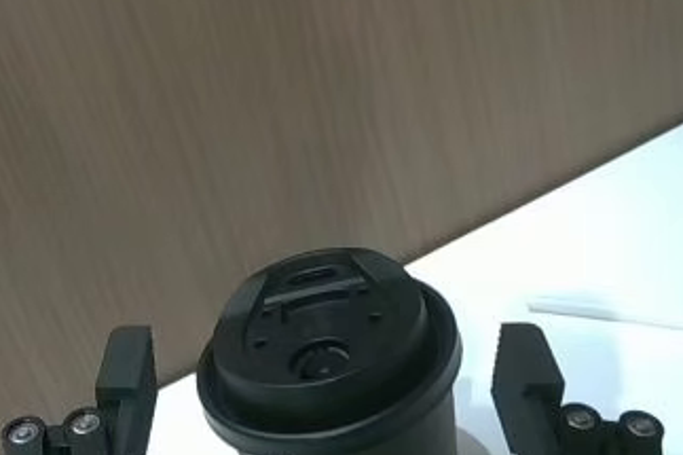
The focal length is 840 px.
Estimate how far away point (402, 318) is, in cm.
26.3
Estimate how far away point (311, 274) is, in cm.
29.9
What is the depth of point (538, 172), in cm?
52.2
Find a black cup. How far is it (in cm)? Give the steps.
Location: (333, 354)
Endpoints: (197, 385), (451, 389)
Apparent size = sqrt((451 - 197)^2 + (389 - 385)^2) = 254 px
Real size ≈ 8.0 cm
Distance = focal length * real size / apparent size = 840 * 8.0 / 254 = 26.5 cm
